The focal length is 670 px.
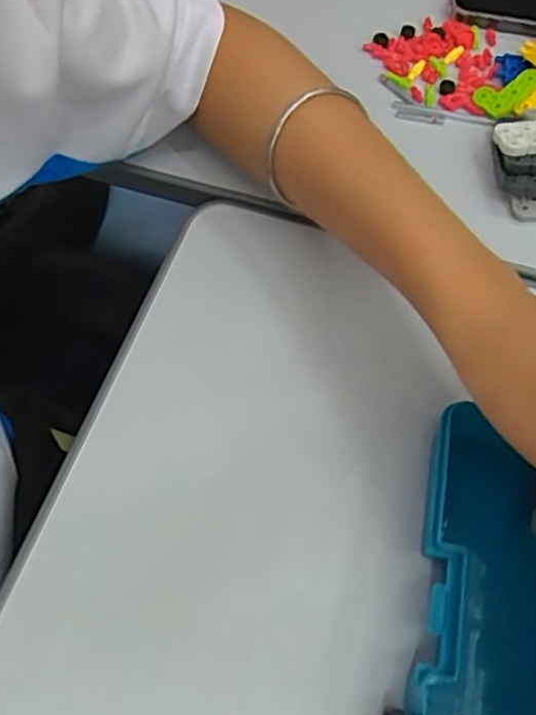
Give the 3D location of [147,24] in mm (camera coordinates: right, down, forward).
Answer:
(-57, -159, 312)

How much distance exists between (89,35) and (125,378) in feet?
0.54

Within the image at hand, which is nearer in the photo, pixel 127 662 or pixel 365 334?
pixel 127 662

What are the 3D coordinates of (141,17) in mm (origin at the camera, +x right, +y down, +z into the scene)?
(-60, -162, 310)

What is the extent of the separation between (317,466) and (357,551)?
0.04 metres

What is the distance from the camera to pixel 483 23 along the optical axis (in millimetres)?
435

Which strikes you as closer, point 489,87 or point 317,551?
point 317,551

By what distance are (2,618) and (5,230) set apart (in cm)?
44.3

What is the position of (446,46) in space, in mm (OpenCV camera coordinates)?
(119, -206, 427)

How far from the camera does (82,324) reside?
0.68 metres

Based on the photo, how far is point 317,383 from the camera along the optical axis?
335 millimetres

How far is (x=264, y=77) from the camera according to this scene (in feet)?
1.09

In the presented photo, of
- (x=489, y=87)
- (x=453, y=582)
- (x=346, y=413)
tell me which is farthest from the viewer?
(x=489, y=87)

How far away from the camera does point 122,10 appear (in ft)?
0.99

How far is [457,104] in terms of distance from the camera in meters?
0.41

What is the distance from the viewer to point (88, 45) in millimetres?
293

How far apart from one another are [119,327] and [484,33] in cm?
42.6

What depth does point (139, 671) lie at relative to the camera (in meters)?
0.29

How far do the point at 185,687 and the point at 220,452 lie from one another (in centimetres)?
10.0

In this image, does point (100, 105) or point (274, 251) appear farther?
point (274, 251)

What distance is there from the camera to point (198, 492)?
12.62 inches

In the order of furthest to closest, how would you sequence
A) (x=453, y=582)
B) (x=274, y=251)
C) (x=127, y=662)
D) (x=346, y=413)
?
(x=274, y=251), (x=346, y=413), (x=127, y=662), (x=453, y=582)

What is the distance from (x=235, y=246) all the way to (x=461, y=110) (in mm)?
170
